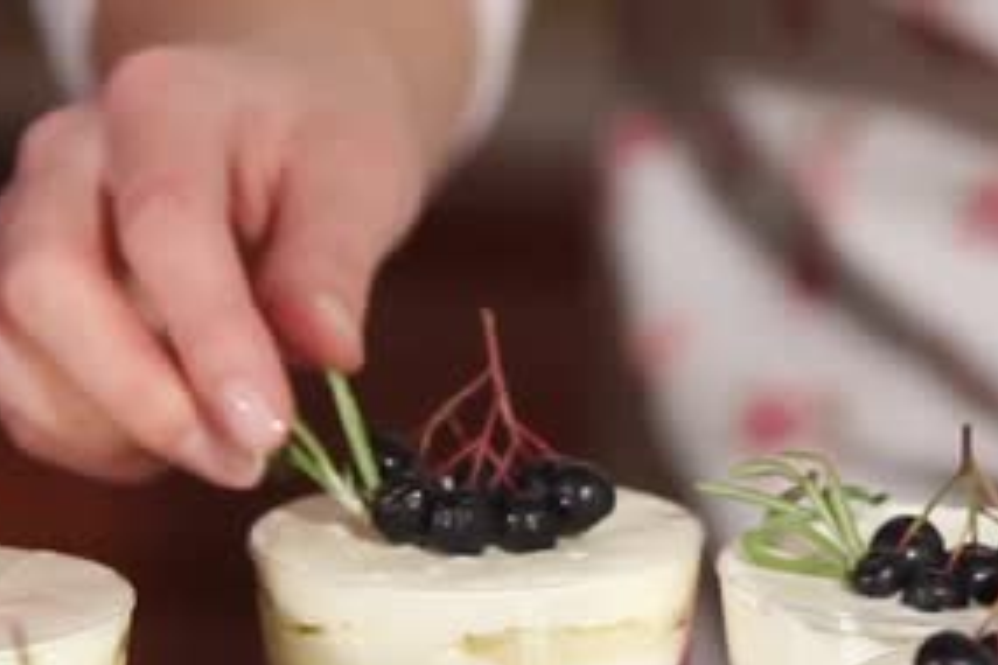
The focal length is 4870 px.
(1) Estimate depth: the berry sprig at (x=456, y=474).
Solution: 78.6cm
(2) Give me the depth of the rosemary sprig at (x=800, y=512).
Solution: 76.8cm
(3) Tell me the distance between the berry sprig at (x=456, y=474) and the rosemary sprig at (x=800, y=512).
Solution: 5.9cm
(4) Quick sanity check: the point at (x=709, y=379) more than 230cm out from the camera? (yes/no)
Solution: no
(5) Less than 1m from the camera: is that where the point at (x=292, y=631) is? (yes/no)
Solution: yes
